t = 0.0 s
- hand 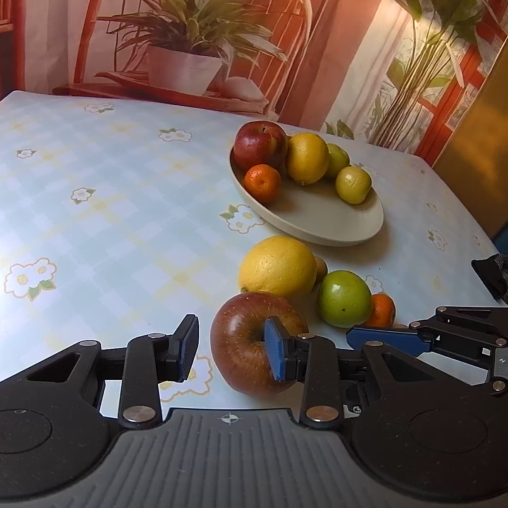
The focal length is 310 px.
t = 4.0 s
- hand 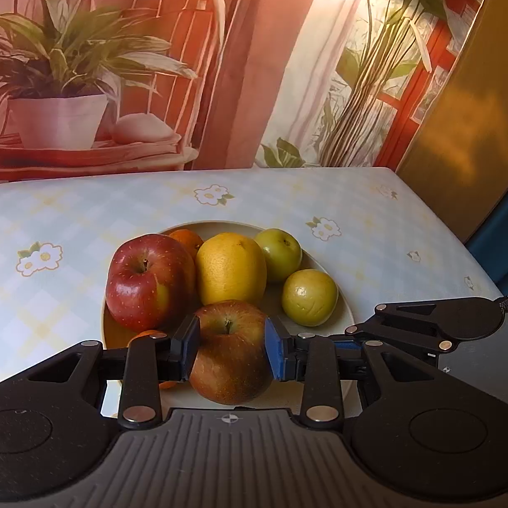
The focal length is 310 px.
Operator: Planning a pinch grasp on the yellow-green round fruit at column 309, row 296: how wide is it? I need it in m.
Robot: roughly 0.045 m
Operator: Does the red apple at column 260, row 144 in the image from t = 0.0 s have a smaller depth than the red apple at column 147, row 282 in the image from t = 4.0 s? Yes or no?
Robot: no
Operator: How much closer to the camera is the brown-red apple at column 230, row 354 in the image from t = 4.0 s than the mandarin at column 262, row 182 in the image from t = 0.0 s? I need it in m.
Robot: 0.153 m
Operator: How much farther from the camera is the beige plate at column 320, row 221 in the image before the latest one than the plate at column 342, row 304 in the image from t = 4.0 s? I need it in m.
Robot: 0.079 m
